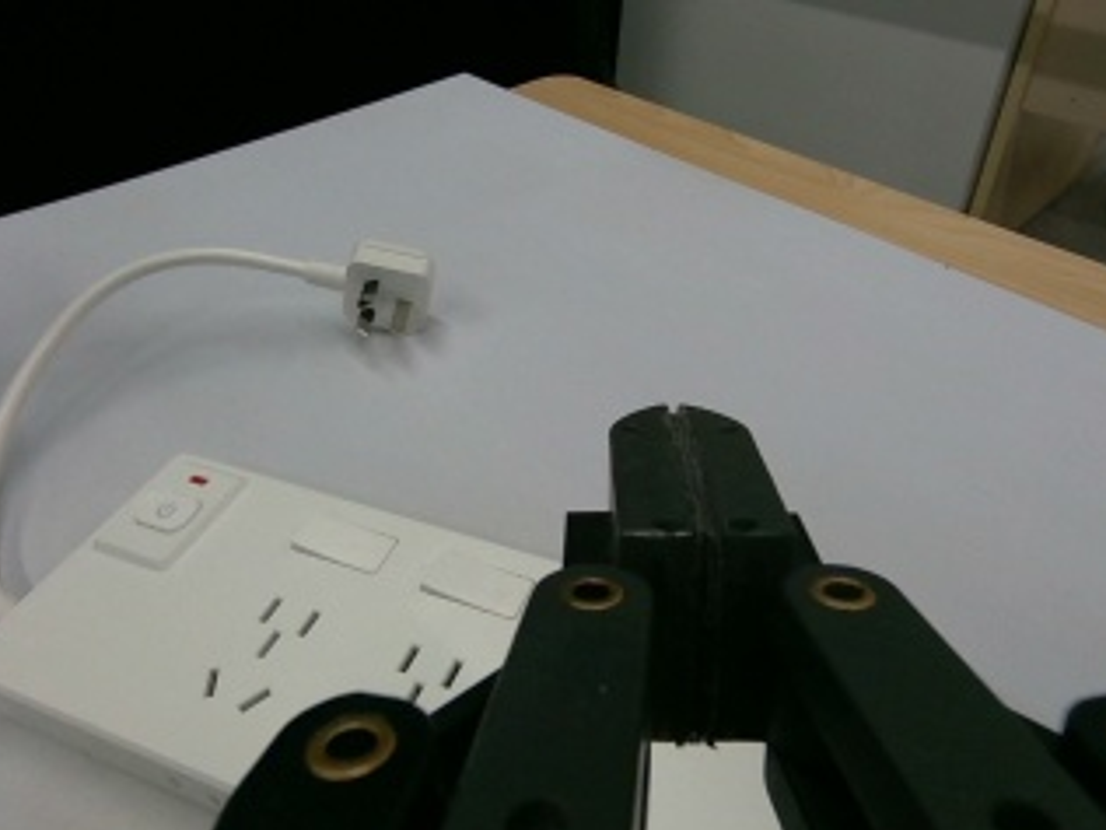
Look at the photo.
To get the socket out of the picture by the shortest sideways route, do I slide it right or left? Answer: Left.
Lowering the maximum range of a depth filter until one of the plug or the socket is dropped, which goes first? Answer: The plug.
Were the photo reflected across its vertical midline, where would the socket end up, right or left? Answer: Right.
